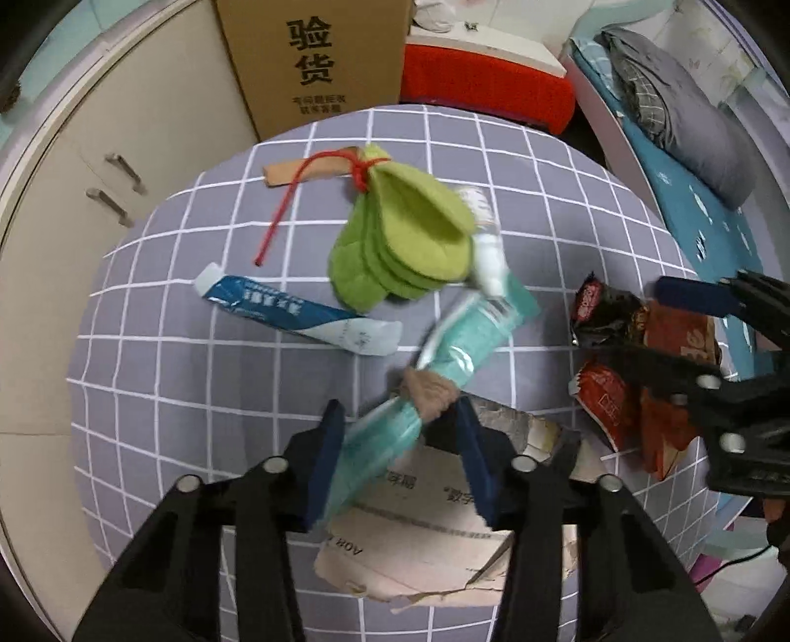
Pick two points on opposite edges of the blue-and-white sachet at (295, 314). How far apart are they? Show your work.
Actual size ≈ 1.7 cm
Endpoints: (290, 333), (301, 298)
Size in pixels = sqrt((301 - 290)^2 + (333 - 298)^2) = 37 px
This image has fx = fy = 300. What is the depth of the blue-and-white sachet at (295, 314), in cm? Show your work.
Distance = focal length * actual size / size in pixels = 300 * 1.7 / 37 = 13.8 cm
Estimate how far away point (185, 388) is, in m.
0.13
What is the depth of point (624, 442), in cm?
13.1
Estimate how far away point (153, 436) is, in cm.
12.0
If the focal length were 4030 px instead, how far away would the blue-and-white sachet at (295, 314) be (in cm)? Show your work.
Distance = focal length * actual size / size in pixels = 4030 * 1.7 / 37 = 185.2 cm
